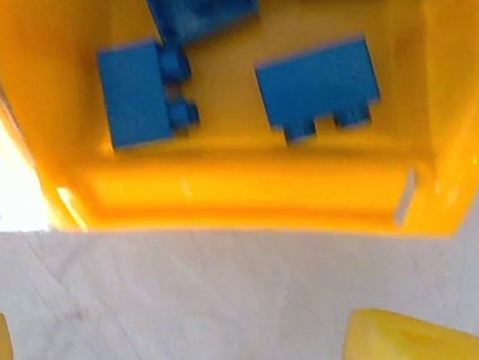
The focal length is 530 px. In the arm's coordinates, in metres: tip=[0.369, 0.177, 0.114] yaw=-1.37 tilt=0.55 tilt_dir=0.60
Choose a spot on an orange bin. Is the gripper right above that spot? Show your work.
Orange bin: pixel (241, 193)
Spot straight below the gripper: (238, 249)
Error right in the picture ≈ 0.007 m
Error up in the picture ≈ 0.022 m
Picture right, in the arm's axes = (cos(yaw), sin(yaw)) = (cos(-1.37), sin(-1.37)) = (0.199, -0.980)
Picture up, in the arm's axes = (-sin(yaw), cos(yaw)) = (0.980, 0.199)
Move = error right × picture right + error up × picture up = 0.007 × (0.199, -0.980) + 0.022 × (0.980, 0.199) = (0.023, -0.002) m
Target = tip + move = (0.369, 0.177) + (0.023, -0.002) = (0.392, 0.175) m
Length of the move = √(0.023² + (-0.002)²) = 0.023 m
Lined up (within 0.02 m)? 0.023 ≥ 0.02, so no
